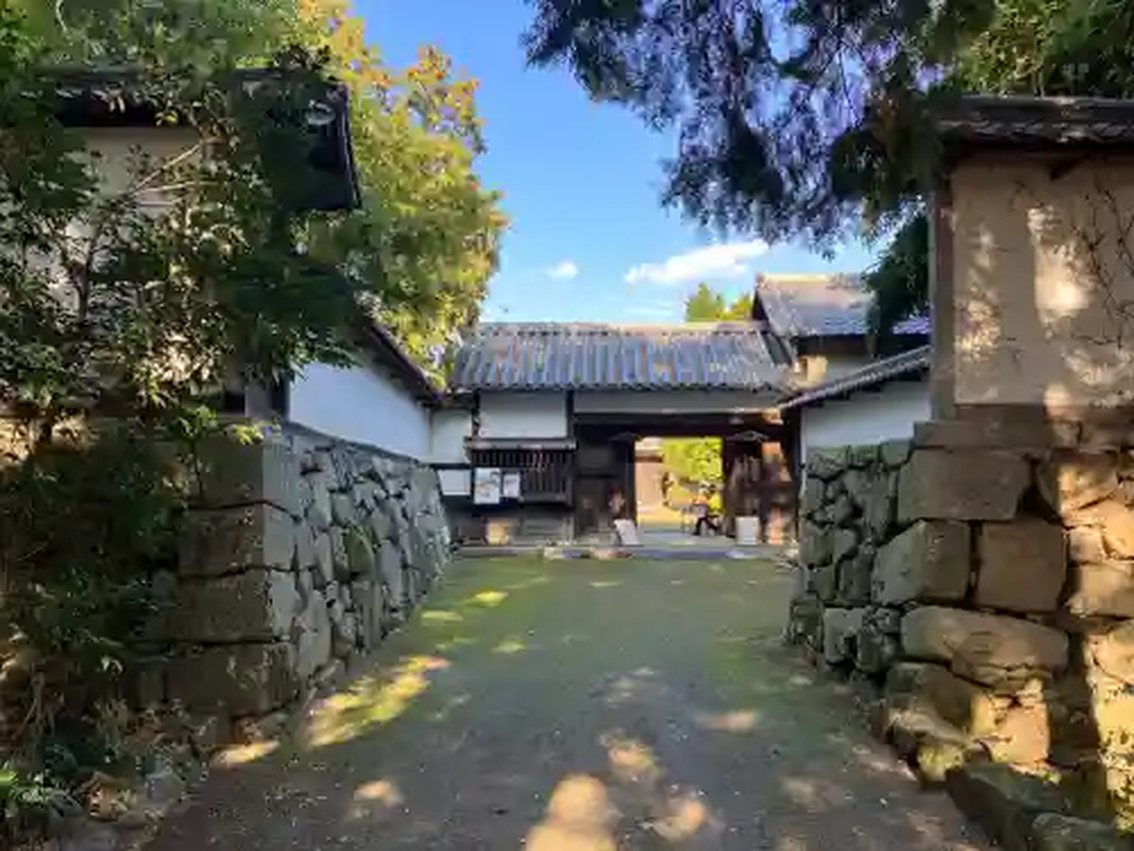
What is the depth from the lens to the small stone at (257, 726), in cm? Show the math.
Edges: (233, 735), (289, 721)
Actual size across the view ≈ 31.0 cm
Size in the image = √((289 − 233)² + (735 − 721)²) = 58 px
Focal length ≈ 900 px
Depth = focal length × actual size ÷ size in the image = 900 × 31.0 ÷ 58 = 481.0 cm
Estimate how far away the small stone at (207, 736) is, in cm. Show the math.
Edges: (188, 736), (232, 735)
Actual size across the view ≈ 22.9 cm
Size in the image = √((232 − 188)² + (736 − 735)²) = 44 px
Depth = focal length × actual size ÷ size in the image = 900 × 22.9 ÷ 44 = 468.4 cm
